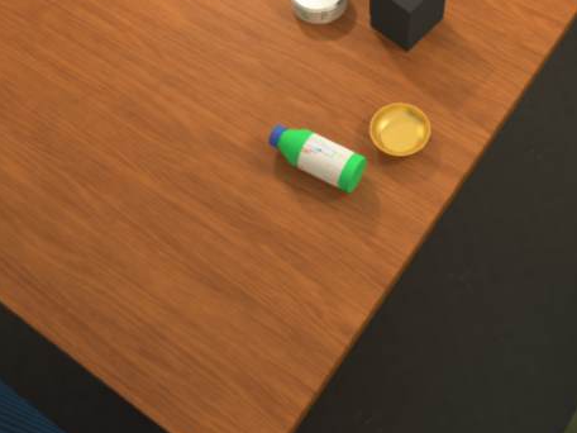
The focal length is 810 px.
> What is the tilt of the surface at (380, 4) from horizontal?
90°
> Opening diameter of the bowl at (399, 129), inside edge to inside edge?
3.0 in
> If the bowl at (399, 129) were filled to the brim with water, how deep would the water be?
0.7 in
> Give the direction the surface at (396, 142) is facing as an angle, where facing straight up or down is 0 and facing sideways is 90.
0°
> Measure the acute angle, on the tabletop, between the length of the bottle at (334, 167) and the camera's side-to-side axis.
31°
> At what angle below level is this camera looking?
66°
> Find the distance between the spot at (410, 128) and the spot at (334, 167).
5.3 in
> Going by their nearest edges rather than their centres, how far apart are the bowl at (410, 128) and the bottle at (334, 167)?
1.0 in
